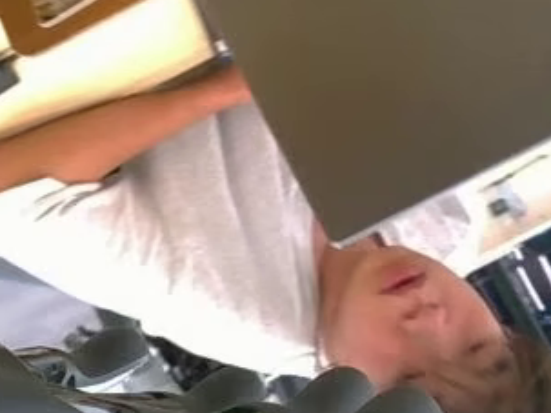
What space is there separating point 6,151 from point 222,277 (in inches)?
8.08

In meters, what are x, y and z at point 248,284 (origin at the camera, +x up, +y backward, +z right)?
(-0.066, -0.669, -0.024)

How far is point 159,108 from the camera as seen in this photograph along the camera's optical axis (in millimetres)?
672

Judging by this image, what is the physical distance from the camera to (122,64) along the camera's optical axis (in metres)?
0.617

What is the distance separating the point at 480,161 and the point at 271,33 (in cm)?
12.3

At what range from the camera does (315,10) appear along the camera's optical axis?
39.6 centimetres

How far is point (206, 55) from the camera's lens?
0.674 meters

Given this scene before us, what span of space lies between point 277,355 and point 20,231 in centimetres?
24.2

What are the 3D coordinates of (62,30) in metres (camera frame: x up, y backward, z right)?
(0.059, -0.255, -0.071)

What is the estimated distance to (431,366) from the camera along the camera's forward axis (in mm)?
605

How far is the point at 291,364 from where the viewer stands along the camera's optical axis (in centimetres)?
70.0

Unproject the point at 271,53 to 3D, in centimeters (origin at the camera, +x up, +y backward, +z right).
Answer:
(7.6, -39.0, -0.2)

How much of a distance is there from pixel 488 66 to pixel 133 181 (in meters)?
0.385

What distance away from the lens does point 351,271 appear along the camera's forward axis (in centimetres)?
67.4

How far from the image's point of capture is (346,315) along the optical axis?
0.655 metres

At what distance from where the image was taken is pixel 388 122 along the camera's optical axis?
0.365 m
